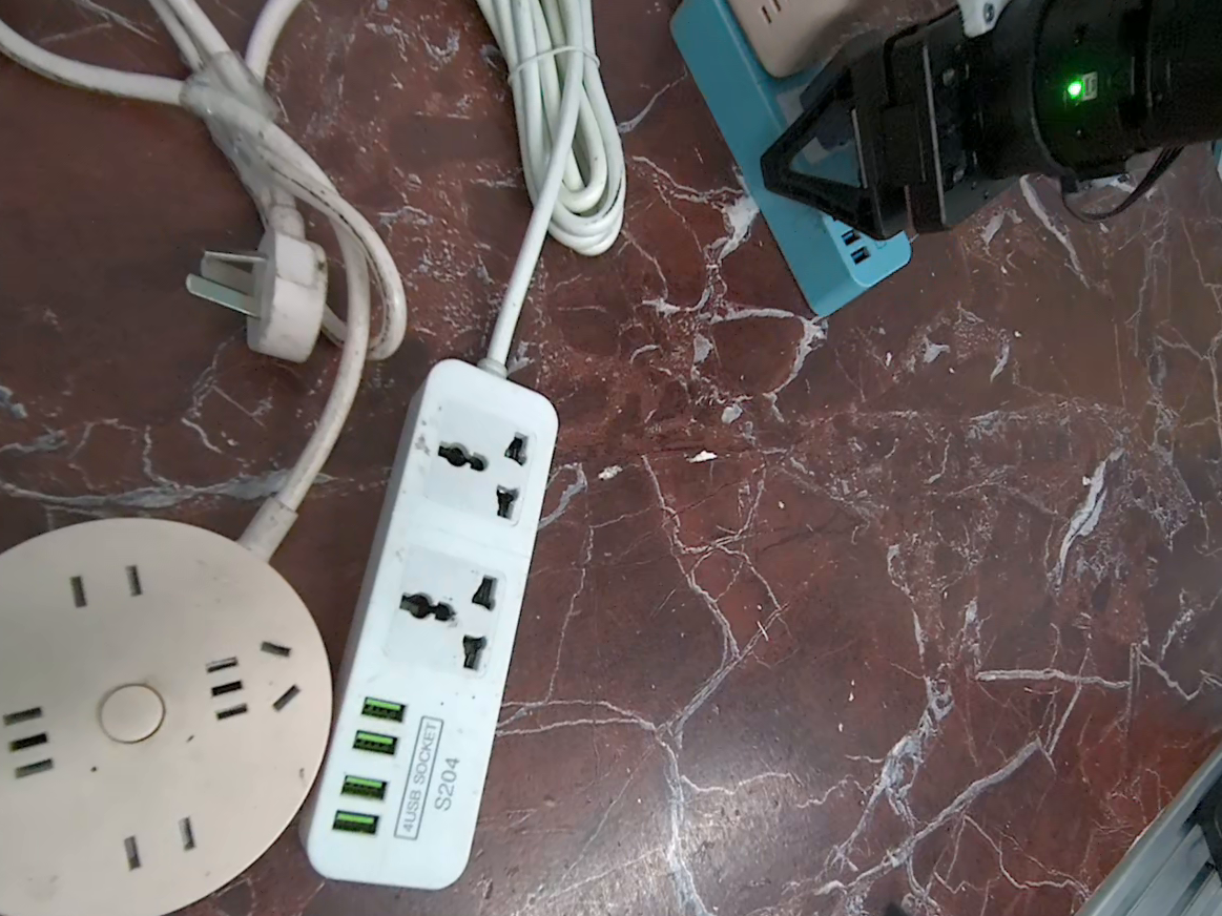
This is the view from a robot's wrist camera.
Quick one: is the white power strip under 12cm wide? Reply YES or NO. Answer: YES
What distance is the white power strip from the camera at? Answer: 23.6cm
